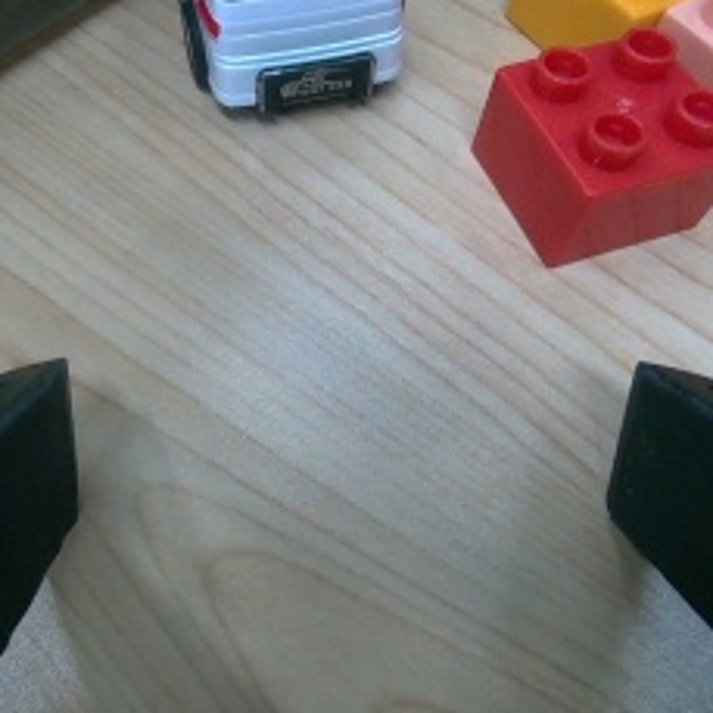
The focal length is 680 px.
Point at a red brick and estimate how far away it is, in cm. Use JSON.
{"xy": [618, 144], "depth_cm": 11.0}
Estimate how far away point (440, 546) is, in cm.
9.8
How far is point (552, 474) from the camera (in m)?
0.103
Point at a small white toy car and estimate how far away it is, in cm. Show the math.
Position in the image: (294, 45)
Endpoints: (188, 57), (400, 57)
Size in the image = 400 - 188 = 212 px
Actual size ≈ 4.2 cm
Depth = focal length × actual size / size in the image = 680 × 4.2 / 212 = 13.5 cm
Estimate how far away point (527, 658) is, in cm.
9.1
